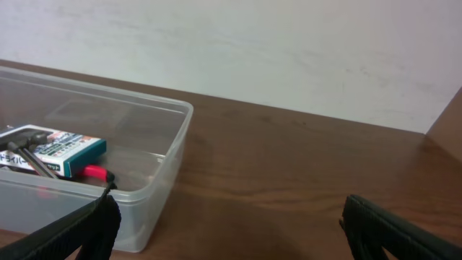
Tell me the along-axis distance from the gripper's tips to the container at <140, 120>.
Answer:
about 25.2 centimeters
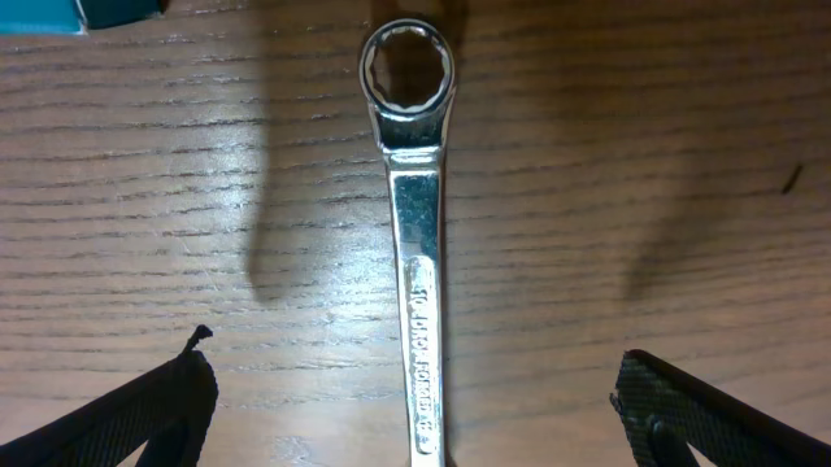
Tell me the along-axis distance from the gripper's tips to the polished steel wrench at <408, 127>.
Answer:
about 0.5 centimeters
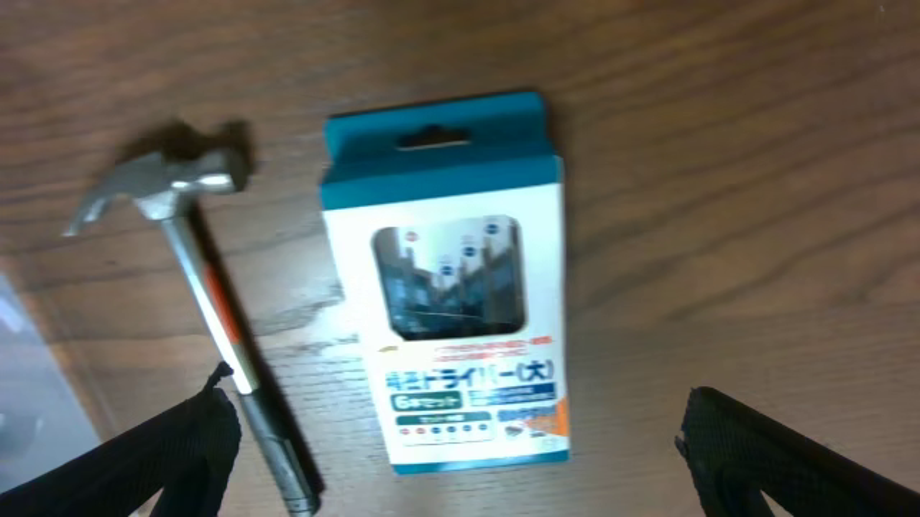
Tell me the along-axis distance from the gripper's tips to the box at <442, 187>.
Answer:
about 7.0 centimeters
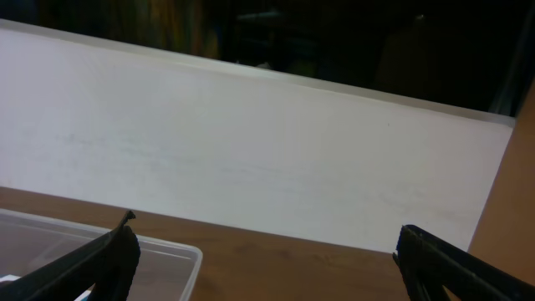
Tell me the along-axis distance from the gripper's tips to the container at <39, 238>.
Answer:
about 20.8 centimeters
